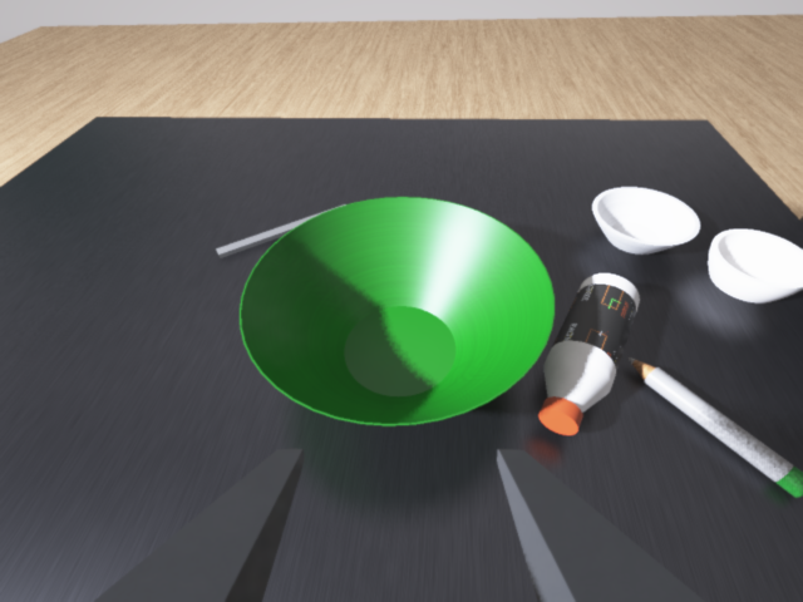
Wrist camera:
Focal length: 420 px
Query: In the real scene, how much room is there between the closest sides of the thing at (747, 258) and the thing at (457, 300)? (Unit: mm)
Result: 224
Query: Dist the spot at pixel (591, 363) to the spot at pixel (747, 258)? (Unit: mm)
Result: 296
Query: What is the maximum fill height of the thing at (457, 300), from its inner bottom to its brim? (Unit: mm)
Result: 89
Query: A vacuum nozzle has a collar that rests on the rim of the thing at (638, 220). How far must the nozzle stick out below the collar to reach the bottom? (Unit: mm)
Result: 33
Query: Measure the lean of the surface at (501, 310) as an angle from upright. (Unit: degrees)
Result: 39
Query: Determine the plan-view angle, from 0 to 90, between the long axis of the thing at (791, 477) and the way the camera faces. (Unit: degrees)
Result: 33
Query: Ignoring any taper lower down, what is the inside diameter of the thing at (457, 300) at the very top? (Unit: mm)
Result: 252
